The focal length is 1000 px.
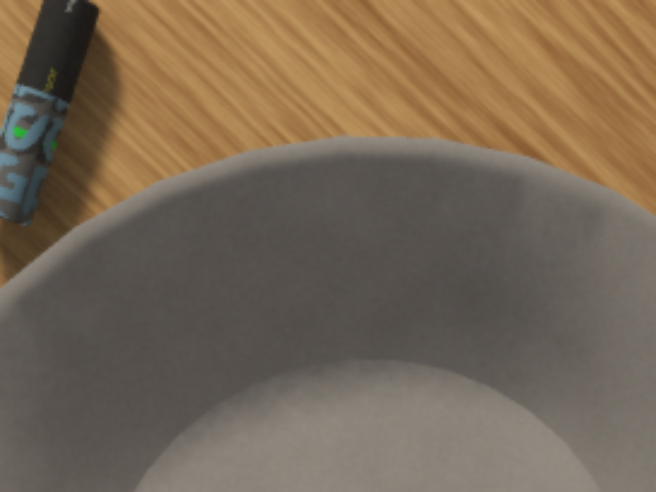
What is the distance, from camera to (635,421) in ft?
0.635

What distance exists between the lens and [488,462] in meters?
0.197

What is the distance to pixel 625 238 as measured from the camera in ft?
0.595

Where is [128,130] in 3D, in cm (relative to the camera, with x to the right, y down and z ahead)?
(-3.9, -2.3, 19.9)

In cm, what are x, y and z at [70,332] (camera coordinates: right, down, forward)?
(-4.7, 1.6, 17.9)

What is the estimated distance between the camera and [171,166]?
0.199 m

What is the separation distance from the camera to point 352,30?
202mm

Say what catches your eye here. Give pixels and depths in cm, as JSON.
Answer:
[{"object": "plate", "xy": [337, 454], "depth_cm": 19.5}, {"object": "battery", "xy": [39, 106], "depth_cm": 18.8}]

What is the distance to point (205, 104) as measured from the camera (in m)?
0.200

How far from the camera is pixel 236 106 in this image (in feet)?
0.657

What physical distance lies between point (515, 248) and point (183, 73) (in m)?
0.073

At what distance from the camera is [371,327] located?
194 millimetres
